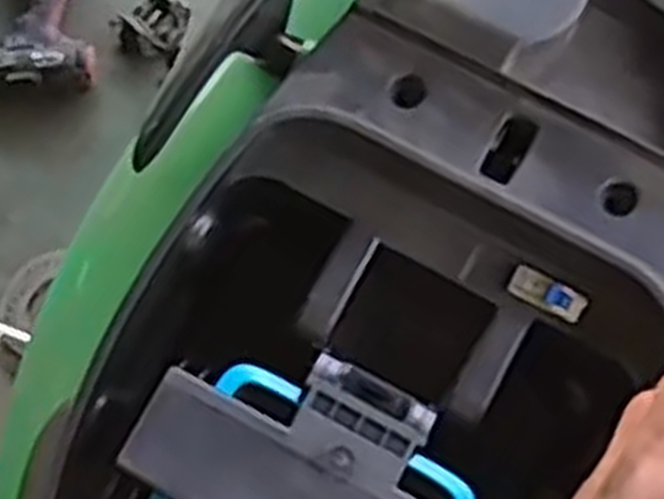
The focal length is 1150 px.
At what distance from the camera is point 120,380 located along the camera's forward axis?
0.724 metres

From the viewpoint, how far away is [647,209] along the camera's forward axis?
706 millimetres

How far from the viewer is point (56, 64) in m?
1.469

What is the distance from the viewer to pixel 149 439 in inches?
26.00

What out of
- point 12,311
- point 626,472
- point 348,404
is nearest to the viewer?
point 626,472

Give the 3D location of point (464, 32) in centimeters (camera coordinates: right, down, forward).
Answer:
(7.7, -12.7, 69.5)

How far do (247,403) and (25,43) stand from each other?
0.933 m

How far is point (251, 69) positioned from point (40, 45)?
2.721ft

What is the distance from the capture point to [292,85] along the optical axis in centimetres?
70.4

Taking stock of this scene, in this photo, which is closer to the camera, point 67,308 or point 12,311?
point 67,308

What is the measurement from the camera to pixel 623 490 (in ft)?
0.885

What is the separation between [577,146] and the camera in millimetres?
713

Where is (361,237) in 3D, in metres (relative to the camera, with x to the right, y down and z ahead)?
(0.018, -0.008, 0.730)

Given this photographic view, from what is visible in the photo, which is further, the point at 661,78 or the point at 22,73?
the point at 22,73

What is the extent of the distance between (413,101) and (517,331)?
0.155 meters

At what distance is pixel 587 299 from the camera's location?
0.724 meters

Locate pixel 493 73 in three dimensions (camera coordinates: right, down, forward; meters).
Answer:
(0.095, -0.104, 0.703)

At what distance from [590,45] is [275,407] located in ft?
0.989

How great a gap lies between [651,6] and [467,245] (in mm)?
176

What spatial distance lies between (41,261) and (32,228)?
4.8 centimetres

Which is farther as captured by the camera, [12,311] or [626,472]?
[12,311]

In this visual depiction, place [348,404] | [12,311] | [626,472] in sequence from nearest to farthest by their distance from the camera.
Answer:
[626,472]
[348,404]
[12,311]

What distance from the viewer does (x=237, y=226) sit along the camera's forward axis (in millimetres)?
777
